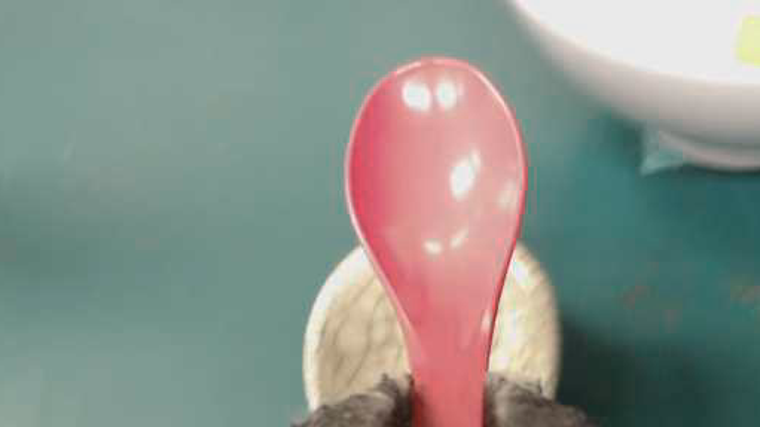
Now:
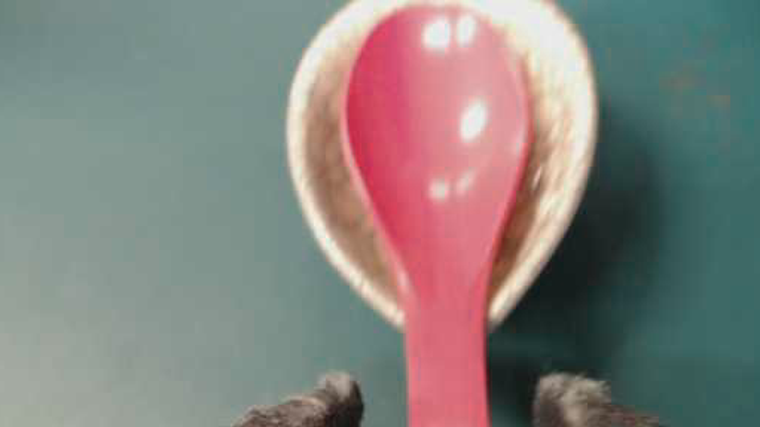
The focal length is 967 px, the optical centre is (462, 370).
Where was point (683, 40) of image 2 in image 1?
[634, 257]
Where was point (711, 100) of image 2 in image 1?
[660, 308]
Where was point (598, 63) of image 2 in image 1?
[564, 278]
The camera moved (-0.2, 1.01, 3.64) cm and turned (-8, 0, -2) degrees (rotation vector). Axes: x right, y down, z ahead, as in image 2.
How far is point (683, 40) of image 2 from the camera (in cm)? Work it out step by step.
Match in image 1: (634, 257)
Lens distortion: small
With the camera's turn undone = (634, 257) rotated by (8, 0, 2) degrees = (645, 123)
Disparity in y = 123 - 40 = 83 px
Pixels from centre = 123 - 370 = -247 px
Depth = (focal length · move down - pixels from centre · move ahead) / disparity = (967 · 1.01 - (-247) · 3.64) / 83 = (976.67 - (-899.08)) / 83 = 1875.75 / 83 = 22.6 cm
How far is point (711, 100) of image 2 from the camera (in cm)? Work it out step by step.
Match in image 1: (660, 308)
Lens distortion: small
With the camera's turn undone = (660, 308) rotated by (8, 0, 2) degrees = (668, 177)
Disparity in y = 177 - 100 = 77 px
Pixels from centre = 177 - 370 = -193 px
Depth = (focal length · move down - pixels from centre · move ahead) / disparity = (967 · 1.01 - (-193) · 3.64) / 77 = (976.67 - (-702.52)) / 77 = 1679.19 / 77 = 21.8 cm
